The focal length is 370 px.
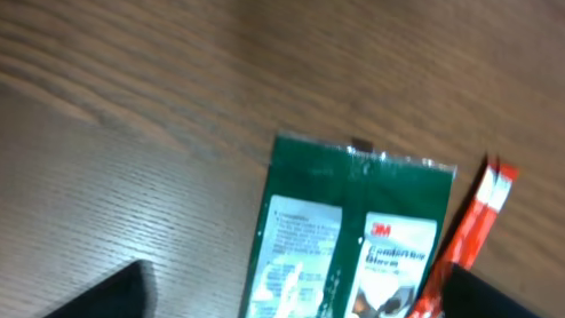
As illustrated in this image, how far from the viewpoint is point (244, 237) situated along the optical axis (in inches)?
10.35

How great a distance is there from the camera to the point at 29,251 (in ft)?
0.80

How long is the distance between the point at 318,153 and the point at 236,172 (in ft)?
0.19

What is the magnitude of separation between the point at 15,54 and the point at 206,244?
16.7cm

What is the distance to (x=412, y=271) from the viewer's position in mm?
274

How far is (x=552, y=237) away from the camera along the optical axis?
301 mm

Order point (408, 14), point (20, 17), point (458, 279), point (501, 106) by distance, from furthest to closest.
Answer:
point (501, 106), point (408, 14), point (20, 17), point (458, 279)

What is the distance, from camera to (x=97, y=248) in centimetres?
25.0

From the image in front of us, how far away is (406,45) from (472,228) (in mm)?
145

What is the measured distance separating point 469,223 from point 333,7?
18.5cm

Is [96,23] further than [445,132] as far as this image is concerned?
No

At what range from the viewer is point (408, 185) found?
0.886 ft

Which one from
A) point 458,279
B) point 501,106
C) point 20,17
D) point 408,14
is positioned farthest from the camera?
point 501,106

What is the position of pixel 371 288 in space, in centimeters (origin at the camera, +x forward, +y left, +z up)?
(26.8, -6.4, -9.3)

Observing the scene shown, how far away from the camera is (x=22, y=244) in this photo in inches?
9.57

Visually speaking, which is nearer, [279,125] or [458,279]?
[458,279]

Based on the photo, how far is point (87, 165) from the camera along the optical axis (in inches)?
9.47

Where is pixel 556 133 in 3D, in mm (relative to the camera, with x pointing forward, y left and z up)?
(286, -217, 20)

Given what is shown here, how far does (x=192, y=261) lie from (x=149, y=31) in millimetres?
155

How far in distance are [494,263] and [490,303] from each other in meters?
0.27

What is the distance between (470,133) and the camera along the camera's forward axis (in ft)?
0.90

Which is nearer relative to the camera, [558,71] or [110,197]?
[110,197]

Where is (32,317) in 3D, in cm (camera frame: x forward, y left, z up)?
(25.2, 16.6, -10.5)
